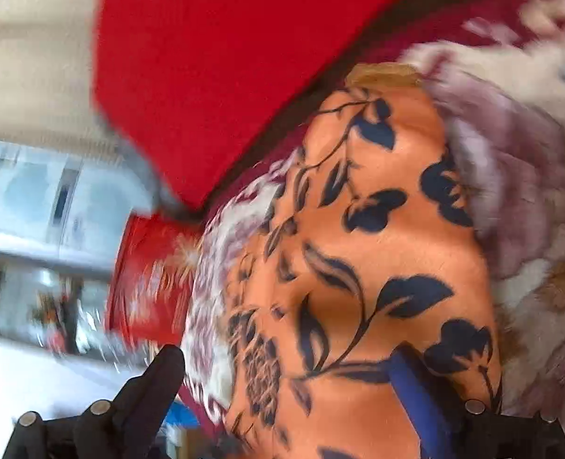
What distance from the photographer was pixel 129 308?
61.0cm

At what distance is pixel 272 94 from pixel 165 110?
30.2 centimetres

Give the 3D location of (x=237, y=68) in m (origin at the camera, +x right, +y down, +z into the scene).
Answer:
(-0.068, -0.250, 0.393)

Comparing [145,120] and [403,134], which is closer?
[403,134]

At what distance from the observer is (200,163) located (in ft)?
2.100

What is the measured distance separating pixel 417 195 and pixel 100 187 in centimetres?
129.1

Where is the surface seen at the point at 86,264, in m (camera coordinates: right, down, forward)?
(-0.852, 0.130, 1.043)

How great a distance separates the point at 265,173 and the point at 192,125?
22.2 centimetres

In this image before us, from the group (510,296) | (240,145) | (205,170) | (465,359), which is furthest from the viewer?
(205,170)

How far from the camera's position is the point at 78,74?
0.724 metres

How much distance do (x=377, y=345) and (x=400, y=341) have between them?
1.2cm

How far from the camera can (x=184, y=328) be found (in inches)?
26.10

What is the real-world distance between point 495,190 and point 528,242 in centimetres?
3.6

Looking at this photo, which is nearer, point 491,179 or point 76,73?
point 491,179

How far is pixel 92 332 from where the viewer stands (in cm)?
129.2

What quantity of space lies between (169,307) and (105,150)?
0.855m

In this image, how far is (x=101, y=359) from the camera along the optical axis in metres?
1.316

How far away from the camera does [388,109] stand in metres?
0.130

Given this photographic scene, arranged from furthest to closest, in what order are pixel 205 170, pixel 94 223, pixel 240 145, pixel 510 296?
pixel 94 223
pixel 205 170
pixel 240 145
pixel 510 296

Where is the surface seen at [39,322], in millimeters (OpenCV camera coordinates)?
(-1420, 488, 1165)

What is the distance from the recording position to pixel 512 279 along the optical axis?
0.109m

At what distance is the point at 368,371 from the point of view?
108mm

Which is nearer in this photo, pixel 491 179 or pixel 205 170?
pixel 491 179
